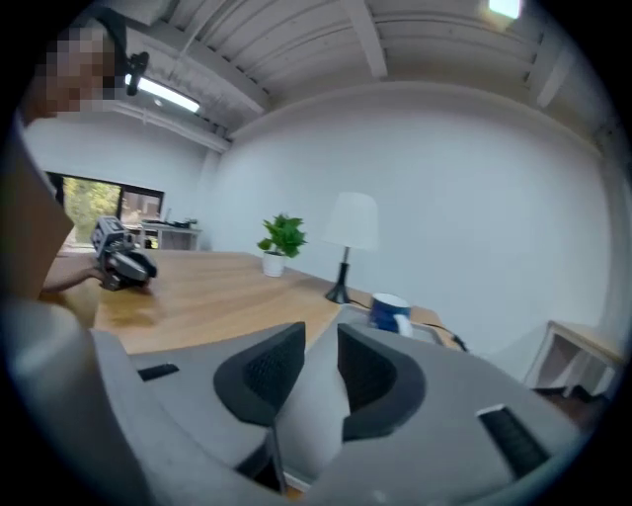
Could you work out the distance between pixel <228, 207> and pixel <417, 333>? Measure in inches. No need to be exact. About 103 inches
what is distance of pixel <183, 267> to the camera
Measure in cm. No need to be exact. About 45 centimetres
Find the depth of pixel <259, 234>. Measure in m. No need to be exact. About 1.72 metres
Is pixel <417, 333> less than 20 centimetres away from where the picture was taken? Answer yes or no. No
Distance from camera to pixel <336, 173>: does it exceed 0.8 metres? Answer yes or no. Yes
